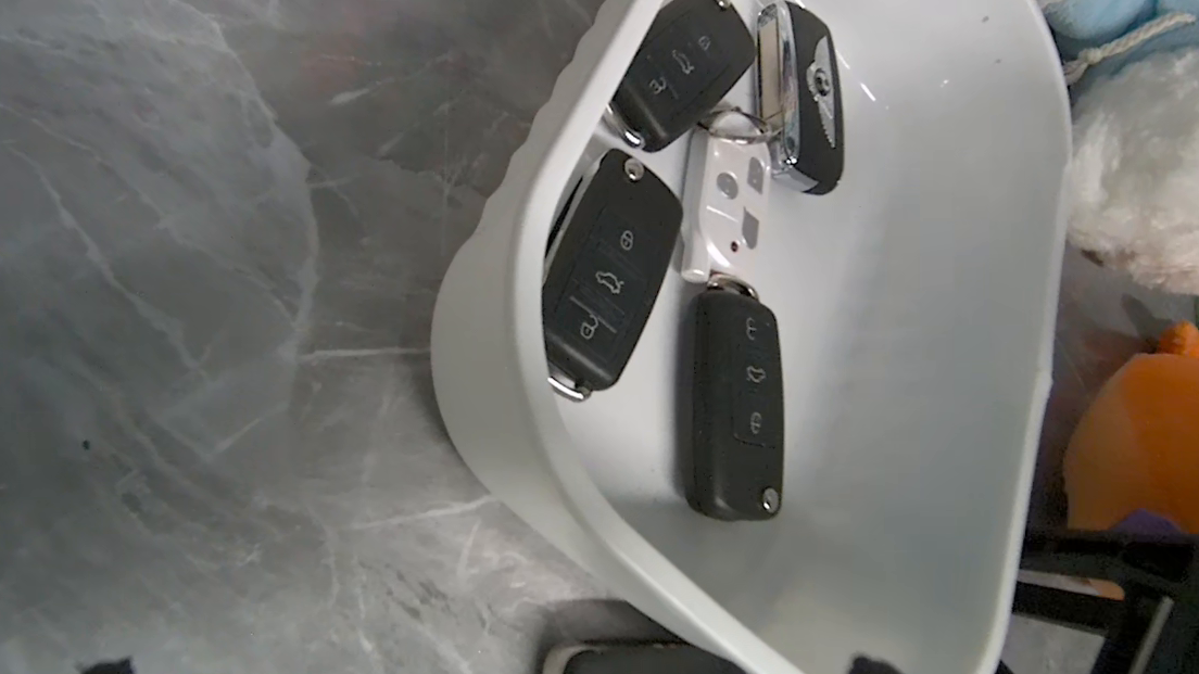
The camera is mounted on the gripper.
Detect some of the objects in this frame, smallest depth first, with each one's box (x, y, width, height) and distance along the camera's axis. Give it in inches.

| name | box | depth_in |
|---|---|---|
| black car key | [541, 150, 141, 248] | 7.7 |
| black car key | [684, 276, 100, 244] | 8.3 |
| white key fob | [681, 129, 88, 154] | 9.5 |
| black car key | [756, 1, 90, 193] | 10.1 |

